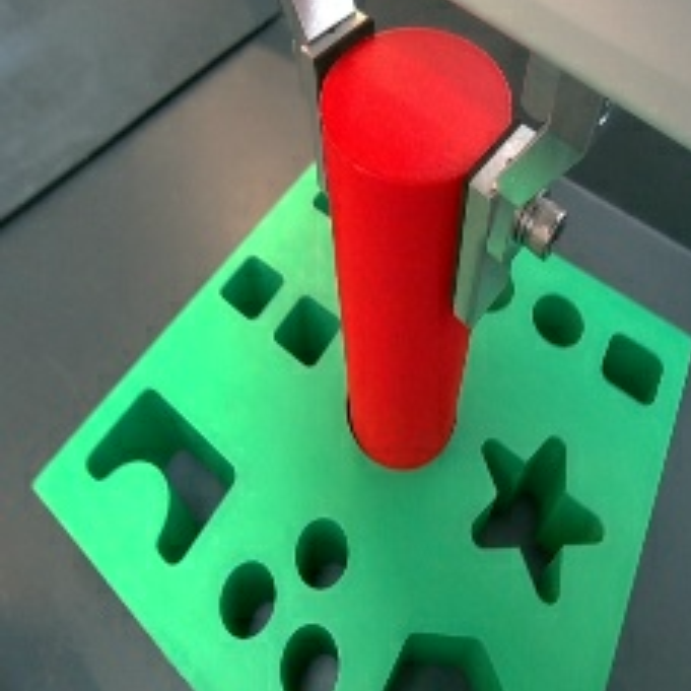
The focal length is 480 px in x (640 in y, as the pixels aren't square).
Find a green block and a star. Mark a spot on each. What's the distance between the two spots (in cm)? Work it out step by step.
Green block: pixel (184, 525), depth ~ 21.7 cm
Star: pixel (531, 509), depth ~ 24.9 cm
Difference in the image plane ~ 16.9 cm
Depth difference = 24.9 - 21.7 = 3.2 cm
Total distance = sqrt(difference in the image plane**2 + depth difference**2) = sqrt(16.9**2 + 3.2**2) = 17.2 cm
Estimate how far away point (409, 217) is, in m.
0.12
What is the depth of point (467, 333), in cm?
16.9
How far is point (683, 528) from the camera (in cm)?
24.9
